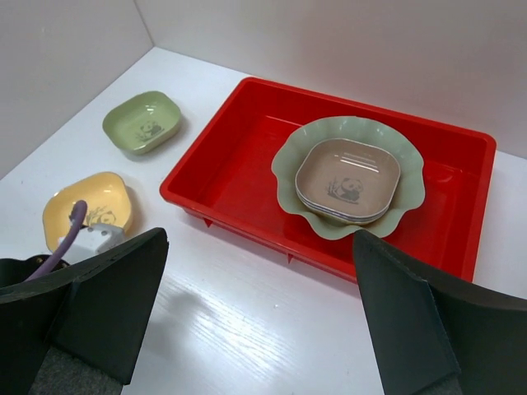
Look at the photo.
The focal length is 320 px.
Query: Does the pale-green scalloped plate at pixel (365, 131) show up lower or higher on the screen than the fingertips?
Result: In the 2D image, the pale-green scalloped plate at pixel (365, 131) appears higher than the fingertips.
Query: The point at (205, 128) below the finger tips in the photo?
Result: No.
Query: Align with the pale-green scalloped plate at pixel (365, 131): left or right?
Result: I'm going with right.
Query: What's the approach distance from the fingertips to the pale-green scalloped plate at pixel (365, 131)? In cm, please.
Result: Approx. 34.0 cm.
